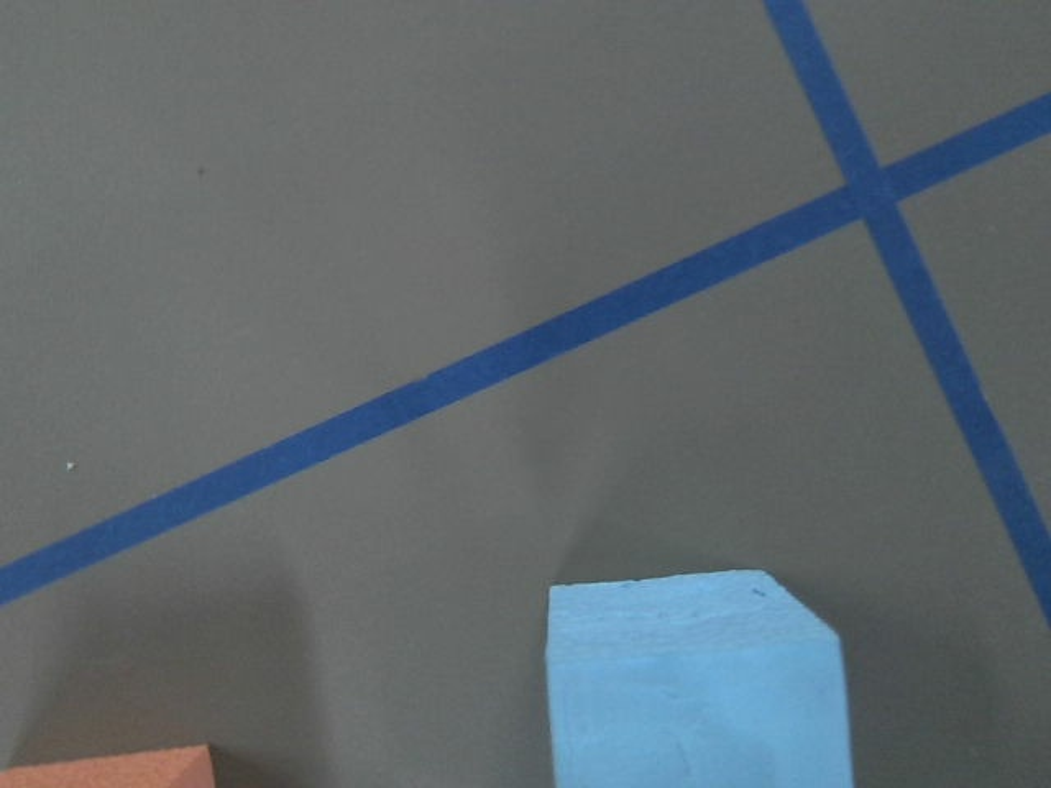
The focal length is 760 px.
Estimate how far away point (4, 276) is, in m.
0.211
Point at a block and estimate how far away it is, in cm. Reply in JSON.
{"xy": [700, 682], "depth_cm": 15.0}
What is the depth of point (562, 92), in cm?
20.7
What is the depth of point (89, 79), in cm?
20.9
